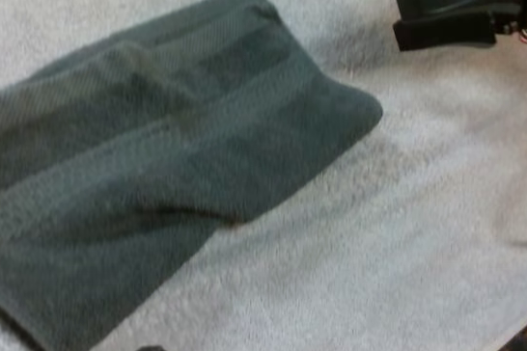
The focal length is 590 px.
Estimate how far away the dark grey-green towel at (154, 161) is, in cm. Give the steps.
Physical size: about 13.2 cm
Opposite edges: (72, 53), (210, 234)
Size in the image = sqrt((210 - 72)^2 + (234 - 53)^2) = 228 px
Depth = focal length * physical size / size in the image = 590 * 13.2 / 228 = 34.2 cm
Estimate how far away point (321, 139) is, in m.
0.40
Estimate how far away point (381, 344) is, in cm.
37.4
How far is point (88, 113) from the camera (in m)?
0.33
